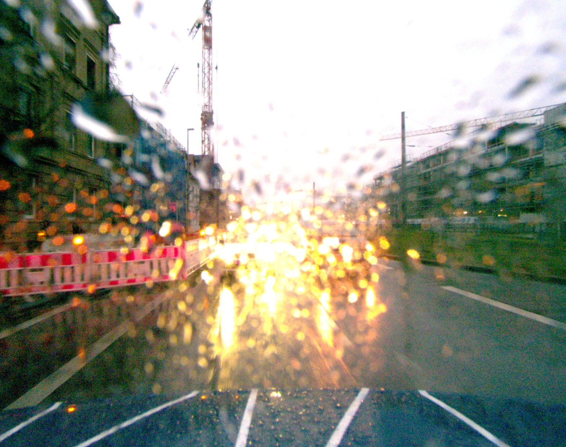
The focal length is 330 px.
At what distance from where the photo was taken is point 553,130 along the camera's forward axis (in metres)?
53.8

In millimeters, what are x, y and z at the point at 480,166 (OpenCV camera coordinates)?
(40874, -11882, 73056)

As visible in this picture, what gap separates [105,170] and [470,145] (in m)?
77.8

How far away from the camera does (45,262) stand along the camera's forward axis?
6.72 m

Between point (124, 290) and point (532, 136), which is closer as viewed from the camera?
point (124, 290)

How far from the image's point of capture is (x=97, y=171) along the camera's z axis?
18.5 metres

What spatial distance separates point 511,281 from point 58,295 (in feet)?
36.0

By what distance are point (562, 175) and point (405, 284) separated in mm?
60510

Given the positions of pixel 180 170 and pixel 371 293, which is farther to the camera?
pixel 180 170

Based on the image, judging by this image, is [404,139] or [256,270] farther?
[404,139]

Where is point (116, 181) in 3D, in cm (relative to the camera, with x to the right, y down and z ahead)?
(-1135, -280, 2110)

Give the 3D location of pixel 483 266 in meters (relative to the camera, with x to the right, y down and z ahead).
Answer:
(6.44, 1.40, 11.30)

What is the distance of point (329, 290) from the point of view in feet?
33.3

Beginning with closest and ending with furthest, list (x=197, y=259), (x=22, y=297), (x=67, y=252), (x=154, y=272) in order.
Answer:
(x=22, y=297) → (x=154, y=272) → (x=197, y=259) → (x=67, y=252)

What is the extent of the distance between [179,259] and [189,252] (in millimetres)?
996

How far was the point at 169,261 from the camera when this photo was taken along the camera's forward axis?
26.9ft

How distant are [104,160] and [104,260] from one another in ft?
47.5

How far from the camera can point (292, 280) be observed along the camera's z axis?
9.65 meters

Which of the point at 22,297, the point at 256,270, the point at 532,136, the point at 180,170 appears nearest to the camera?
the point at 22,297

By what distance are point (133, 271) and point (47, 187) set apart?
9565 mm

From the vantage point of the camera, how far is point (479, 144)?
78851mm

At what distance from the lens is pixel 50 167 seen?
13869 mm

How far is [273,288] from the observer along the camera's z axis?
8.33m
